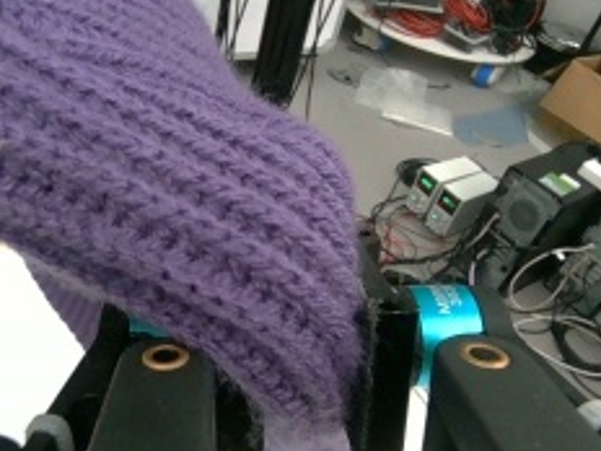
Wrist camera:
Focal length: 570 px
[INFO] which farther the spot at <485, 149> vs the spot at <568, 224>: spot at <485, 149>
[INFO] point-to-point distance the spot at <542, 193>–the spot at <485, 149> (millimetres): 870
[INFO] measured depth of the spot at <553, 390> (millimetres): 68
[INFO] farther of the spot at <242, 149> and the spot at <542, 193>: spot at <542, 193>
